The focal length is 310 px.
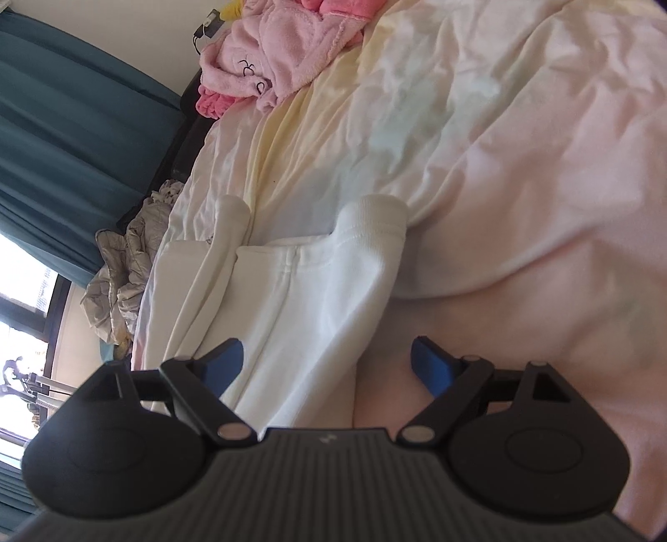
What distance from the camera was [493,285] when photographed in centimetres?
14.0

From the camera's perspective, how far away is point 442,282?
165mm

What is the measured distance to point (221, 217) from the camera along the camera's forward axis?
1.058ft

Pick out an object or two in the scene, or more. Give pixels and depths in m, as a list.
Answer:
- pink fleece garment [279, 50]: 0.395 m

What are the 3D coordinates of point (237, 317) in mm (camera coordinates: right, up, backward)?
(-88, -48, -294)

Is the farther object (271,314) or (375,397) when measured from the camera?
(271,314)

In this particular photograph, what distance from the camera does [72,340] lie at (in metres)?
1.216

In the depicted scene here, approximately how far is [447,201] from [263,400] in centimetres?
18.9

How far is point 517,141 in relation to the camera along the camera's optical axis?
0.143m

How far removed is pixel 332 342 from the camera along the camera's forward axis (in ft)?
0.487

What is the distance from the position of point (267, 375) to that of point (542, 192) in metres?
0.219

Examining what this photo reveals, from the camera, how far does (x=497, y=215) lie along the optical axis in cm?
14.8

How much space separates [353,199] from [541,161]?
15.3 cm

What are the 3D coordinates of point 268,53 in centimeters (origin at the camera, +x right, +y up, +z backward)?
(-9.6, 35.1, -41.5)

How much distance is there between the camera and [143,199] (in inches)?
55.89

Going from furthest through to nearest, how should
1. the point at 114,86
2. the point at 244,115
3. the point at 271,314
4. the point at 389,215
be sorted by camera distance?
the point at 114,86
the point at 244,115
the point at 271,314
the point at 389,215

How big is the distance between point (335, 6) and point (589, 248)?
0.423 metres
